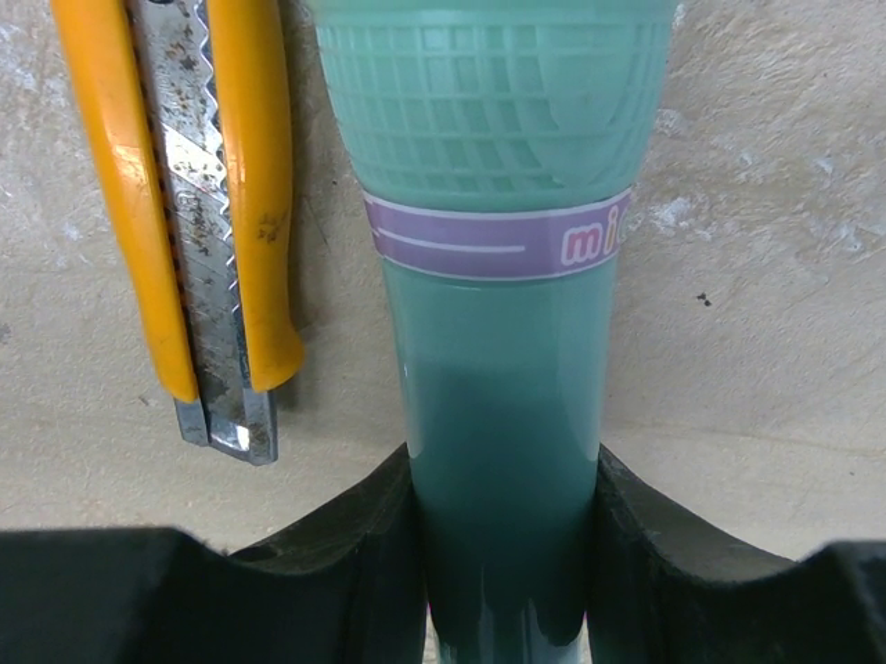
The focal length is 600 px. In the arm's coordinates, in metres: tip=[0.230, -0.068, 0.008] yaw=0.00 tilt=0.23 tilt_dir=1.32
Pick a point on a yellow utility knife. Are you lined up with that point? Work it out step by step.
Yellow utility knife: pixel (201, 208)
Going straight down, the gripper lands at: (507, 446)
Error right in the image ≈ -0.050 m
Error up in the image ≈ 0.068 m
Image right, in the arm's axes = (cos(yaw), sin(yaw)) = (cos(0.00), sin(0.00)) = (1.000, 0.000)
Image up, in the arm's axes = (-sin(yaw), cos(yaw)) = (0.000, 1.000)
Move = error right × image right + error up × image up = -0.050 × (1.000, 0.000) + 0.068 × (0.000, 1.000) = (-0.050, 0.068) m
Target = tip + move = (0.230, -0.068) + (-0.050, 0.068) = (0.180, 0.000) m
Distance to move = √((-0.050)² + 0.068²) = 0.084 m
Lined up (within 0.02 m)? 0.084 ≥ 0.02, so no
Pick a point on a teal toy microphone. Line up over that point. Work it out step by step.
Teal toy microphone: pixel (499, 360)
Going straight down, the gripper lands at: (507, 446)
Error right in the image ≈ -0.003 m
Error up in the image ≈ 0.053 m
Image right, in the arm's axes = (cos(yaw), sin(yaw)) = (cos(0.00), sin(0.00)) = (1.000, 0.000)
Image up, in the arm's axes = (-sin(yaw), cos(yaw)) = (0.000, 1.000)
Move = error right × image right + error up × image up = -0.003 × (1.000, 0.000) + 0.053 × (0.000, 1.000) = (-0.003, 0.053) m
Target = tip + move = (0.230, -0.068) + (-0.003, 0.053) = (0.227, -0.015) m
Distance to move = √((-0.003)² + 0.053²) = 0.053 m
Already lined up (within 0.02 m)? 0.053 ≥ 0.02, so no
